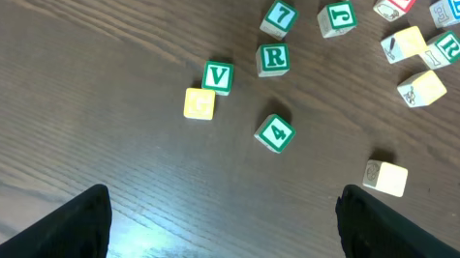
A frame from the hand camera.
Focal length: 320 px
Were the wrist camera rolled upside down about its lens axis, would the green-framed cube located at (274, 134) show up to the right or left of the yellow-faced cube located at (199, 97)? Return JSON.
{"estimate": "left"}
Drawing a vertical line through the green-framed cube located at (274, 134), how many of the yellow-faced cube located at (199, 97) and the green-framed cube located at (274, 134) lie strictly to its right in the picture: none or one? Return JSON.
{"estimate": "none"}
